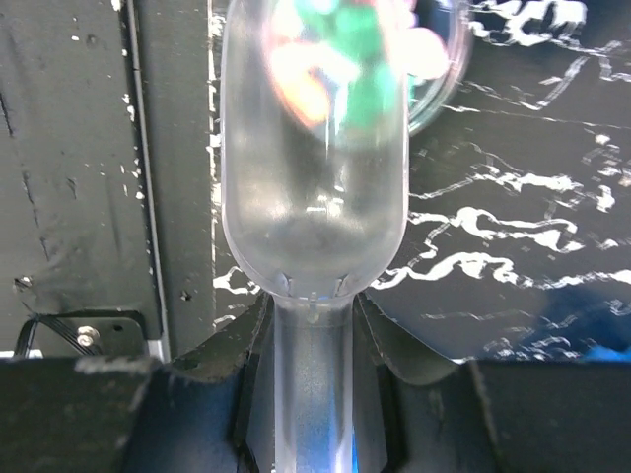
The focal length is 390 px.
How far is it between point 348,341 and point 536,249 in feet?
0.81

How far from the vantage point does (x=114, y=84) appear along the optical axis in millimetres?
197

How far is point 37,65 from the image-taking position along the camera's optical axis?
0.19 m

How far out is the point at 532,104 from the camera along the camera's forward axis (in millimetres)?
239

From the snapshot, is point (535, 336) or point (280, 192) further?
point (535, 336)

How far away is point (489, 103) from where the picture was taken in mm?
234

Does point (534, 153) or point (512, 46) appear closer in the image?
point (512, 46)

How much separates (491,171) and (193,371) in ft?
0.81

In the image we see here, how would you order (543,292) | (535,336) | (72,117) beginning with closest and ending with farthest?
1. (72,117)
2. (543,292)
3. (535,336)

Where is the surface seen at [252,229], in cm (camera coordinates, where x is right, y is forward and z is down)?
(-2.2, 12.5, -0.4)

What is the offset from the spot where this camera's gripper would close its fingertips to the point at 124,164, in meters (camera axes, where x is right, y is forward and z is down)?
(-0.110, 0.071, -0.063)

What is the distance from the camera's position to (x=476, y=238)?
29.1 cm

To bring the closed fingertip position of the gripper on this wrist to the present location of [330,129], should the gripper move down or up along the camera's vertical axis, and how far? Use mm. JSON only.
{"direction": "up", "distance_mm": 55}

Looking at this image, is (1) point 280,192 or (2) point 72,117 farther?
(2) point 72,117

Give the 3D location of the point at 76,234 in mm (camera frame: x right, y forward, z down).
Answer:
(-151, 237, -4)

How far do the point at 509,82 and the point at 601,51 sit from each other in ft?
0.19

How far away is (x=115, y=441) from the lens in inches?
1.29

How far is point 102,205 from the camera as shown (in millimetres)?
231

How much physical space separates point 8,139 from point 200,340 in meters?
0.19

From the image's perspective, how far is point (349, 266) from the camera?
0.13m

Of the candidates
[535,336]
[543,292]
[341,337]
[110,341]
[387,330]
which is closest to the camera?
[387,330]

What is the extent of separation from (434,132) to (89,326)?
268mm

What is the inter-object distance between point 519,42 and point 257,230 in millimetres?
195

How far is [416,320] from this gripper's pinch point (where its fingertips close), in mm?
207

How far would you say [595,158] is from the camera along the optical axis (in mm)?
267

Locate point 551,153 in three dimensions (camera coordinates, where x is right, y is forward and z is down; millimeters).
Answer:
(158, 260, -60)

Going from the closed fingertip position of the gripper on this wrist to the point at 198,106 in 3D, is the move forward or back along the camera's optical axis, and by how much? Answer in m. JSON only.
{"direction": "forward", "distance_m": 0.064}
